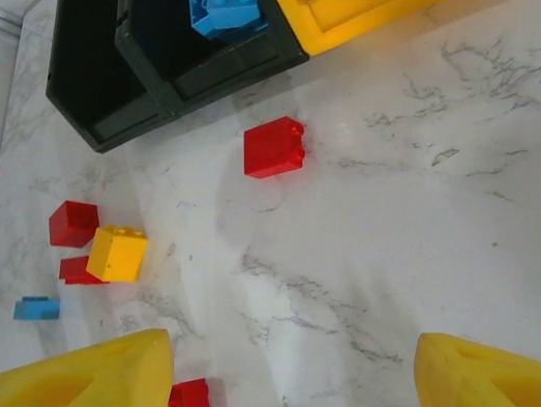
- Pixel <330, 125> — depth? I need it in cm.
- Pixel <330, 125> sits about 25.5 cm away.
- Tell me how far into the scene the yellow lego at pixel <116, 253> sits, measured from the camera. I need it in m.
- Estimated at 0.342 m.
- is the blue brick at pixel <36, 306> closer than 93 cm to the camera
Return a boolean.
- True
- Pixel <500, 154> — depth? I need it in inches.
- It's roughly 7.4 in from the lens.
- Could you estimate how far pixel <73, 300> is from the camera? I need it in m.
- It's about 0.428 m away.
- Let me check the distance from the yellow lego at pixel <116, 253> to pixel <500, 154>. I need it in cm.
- Roughly 29.0 cm in a straight line.
